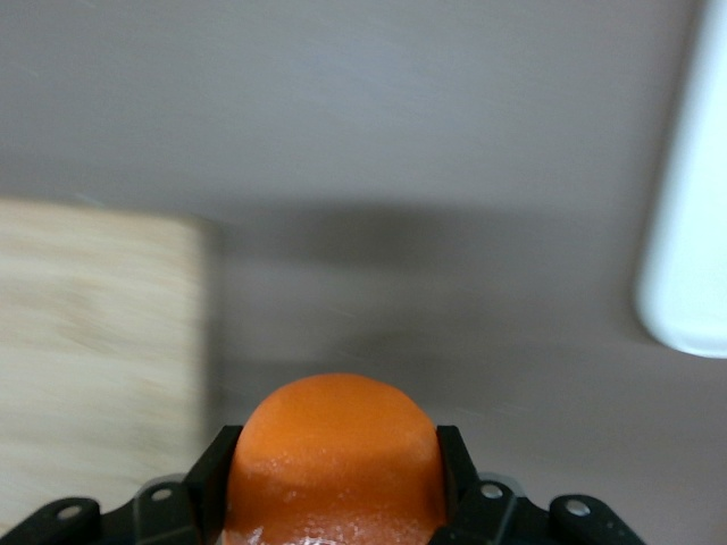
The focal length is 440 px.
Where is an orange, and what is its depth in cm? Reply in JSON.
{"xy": [336, 462], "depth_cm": 12.1}
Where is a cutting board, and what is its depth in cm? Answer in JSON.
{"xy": [105, 309], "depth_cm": 22.0}
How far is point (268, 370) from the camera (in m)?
0.244
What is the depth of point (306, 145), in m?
0.211
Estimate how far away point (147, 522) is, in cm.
9.7
